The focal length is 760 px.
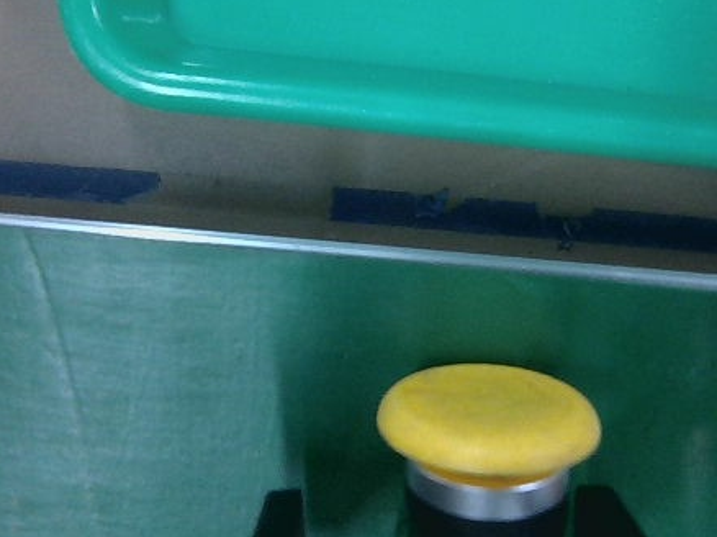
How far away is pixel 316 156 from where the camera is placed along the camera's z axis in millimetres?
218

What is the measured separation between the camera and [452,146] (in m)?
0.216

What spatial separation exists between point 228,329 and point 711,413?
100mm

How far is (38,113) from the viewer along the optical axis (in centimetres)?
22.1

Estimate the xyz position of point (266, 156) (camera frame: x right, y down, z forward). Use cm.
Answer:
(-2.6, -3.2, 21.9)

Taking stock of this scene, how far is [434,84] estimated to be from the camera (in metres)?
0.200

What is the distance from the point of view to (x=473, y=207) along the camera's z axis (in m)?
0.217

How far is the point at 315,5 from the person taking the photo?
212mm

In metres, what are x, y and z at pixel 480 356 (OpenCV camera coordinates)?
(0.025, 0.018, 0.154)

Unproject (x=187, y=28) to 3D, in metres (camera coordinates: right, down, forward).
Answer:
(-0.048, -0.067, 0.213)

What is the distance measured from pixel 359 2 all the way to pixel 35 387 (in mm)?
130

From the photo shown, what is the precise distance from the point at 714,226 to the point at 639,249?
0.074 feet

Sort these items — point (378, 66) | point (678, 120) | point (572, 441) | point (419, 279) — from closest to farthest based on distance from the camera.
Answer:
point (572, 441) → point (419, 279) → point (678, 120) → point (378, 66)

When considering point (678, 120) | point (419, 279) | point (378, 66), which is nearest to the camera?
point (419, 279)

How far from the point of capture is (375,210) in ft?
0.717

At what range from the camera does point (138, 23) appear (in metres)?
0.202

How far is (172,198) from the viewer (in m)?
0.221

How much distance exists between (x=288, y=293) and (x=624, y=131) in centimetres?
9.6

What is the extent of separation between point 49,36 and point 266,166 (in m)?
0.071

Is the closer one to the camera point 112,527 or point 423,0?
point 112,527

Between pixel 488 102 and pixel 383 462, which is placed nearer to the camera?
pixel 383 462

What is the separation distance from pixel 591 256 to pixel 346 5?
0.097m
